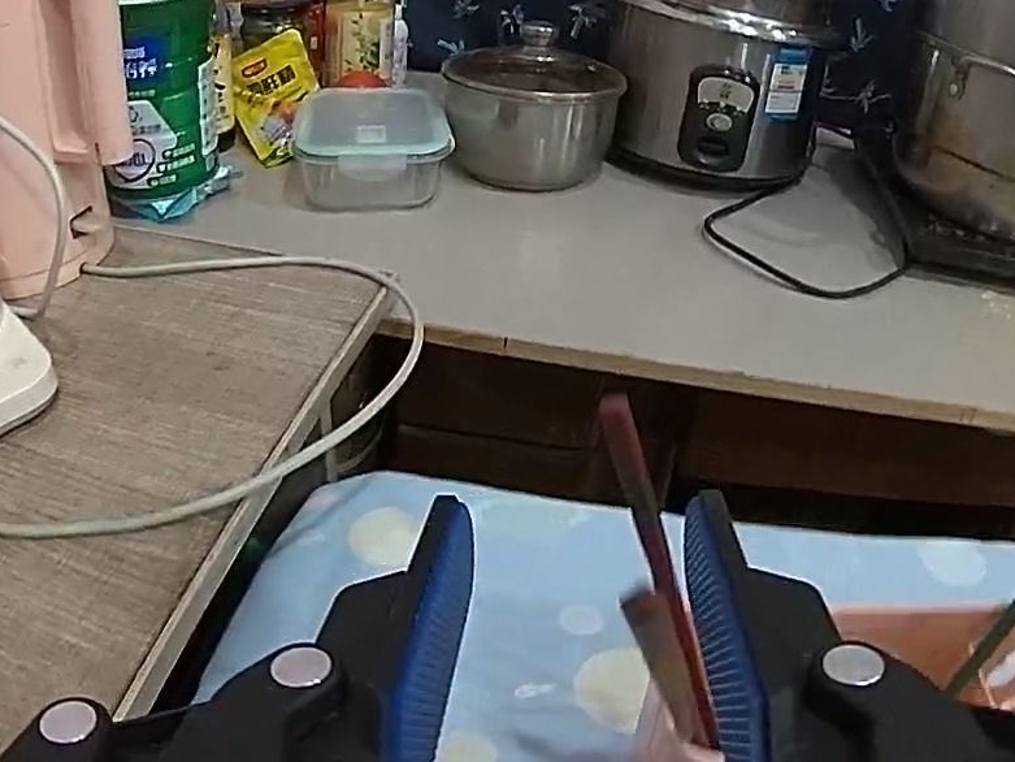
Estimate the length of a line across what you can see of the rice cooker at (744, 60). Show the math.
Actual span ~ 22.8 cm
Edges: (611, 44), (824, 71)
Span in pixels = sqrt((824 - 611)**2 + (71 - 44)**2) = 215 px
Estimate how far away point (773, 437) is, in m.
0.703
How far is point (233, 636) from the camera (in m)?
0.365
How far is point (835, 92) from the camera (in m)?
1.050
